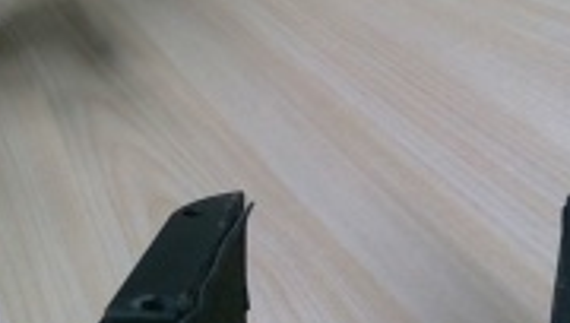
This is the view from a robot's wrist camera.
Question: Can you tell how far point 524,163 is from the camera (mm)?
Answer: around 174 millimetres

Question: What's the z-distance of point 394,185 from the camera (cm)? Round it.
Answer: around 19 centimetres

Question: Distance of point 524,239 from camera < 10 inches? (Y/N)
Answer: Y

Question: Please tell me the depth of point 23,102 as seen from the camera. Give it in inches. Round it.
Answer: around 13 inches

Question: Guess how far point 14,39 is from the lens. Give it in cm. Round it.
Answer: around 38 centimetres

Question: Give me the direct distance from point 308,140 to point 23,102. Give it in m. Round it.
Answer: around 0.17 metres

